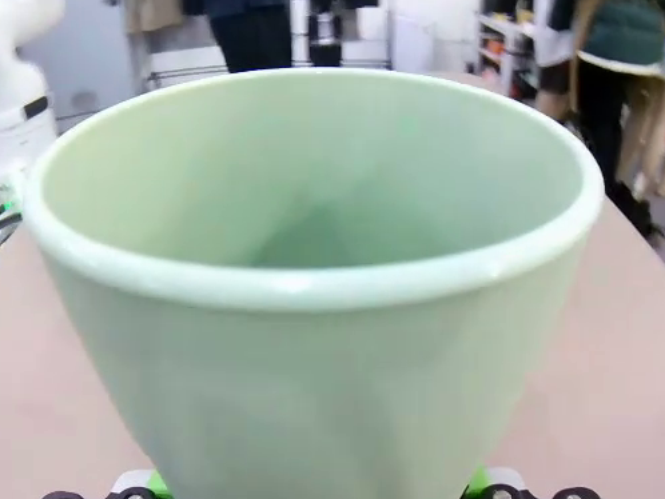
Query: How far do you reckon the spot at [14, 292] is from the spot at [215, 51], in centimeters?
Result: 379.9 centimeters
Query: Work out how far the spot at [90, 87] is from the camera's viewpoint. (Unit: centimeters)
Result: 350.9 centimeters
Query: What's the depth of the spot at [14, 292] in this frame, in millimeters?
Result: 330 millimeters
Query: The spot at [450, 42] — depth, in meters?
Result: 3.581 meters
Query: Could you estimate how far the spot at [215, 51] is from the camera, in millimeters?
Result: 3677 millimeters
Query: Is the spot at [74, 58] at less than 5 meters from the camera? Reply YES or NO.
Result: YES
